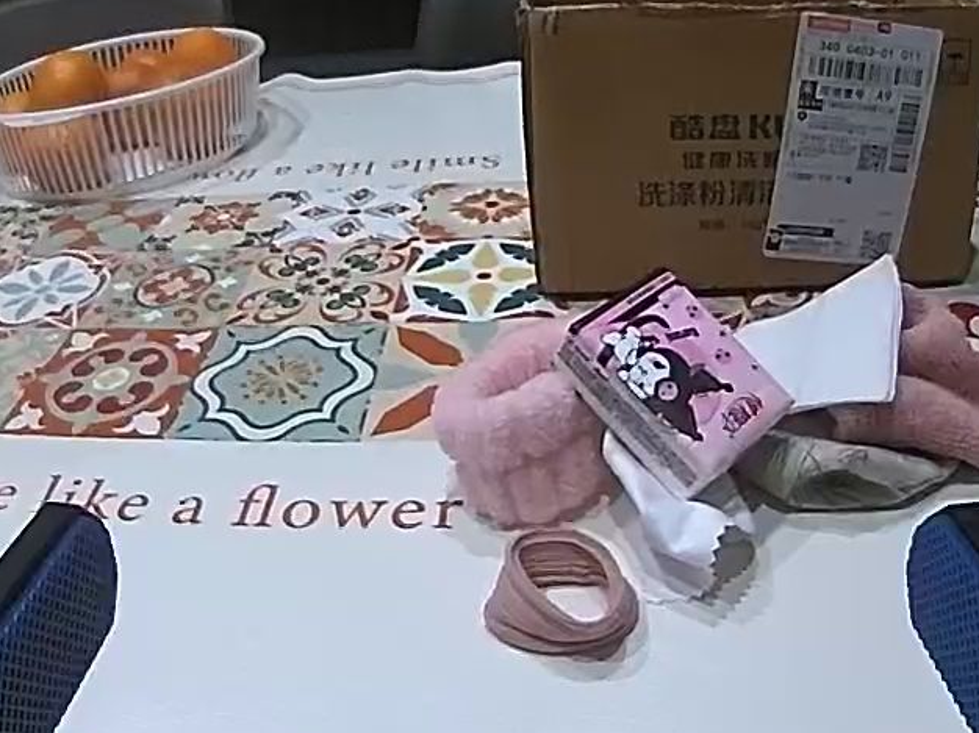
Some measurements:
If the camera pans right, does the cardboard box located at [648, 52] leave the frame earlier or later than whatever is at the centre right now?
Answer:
later
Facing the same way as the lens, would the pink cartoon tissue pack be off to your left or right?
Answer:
right
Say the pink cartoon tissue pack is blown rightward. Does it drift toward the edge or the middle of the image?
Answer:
the edge
